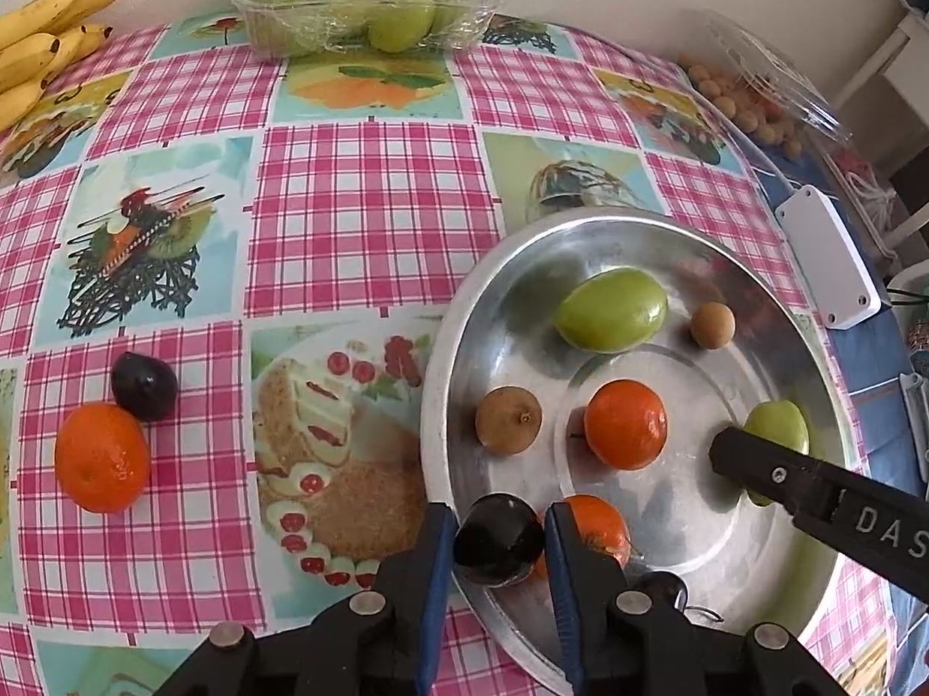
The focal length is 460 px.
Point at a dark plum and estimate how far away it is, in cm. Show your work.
Position in the image: (497, 533)
Endpoints: (463, 524), (537, 561)
Size in pixels = sqrt((537 - 463)^2 + (561 - 524)^2) = 83 px
Physical size: about 2.3 cm
Depth = focal length * physical size / size in pixels = 460 * 2.3 / 83 = 12.7 cm
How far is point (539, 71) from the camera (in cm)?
29.3
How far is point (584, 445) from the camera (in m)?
0.198
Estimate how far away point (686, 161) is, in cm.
29.6
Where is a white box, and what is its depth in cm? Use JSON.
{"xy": [828, 259], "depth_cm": 28.0}
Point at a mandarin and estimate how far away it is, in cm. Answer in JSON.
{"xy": [101, 458], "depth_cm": 11.1}
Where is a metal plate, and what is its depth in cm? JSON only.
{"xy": [467, 349], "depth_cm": 16.9}
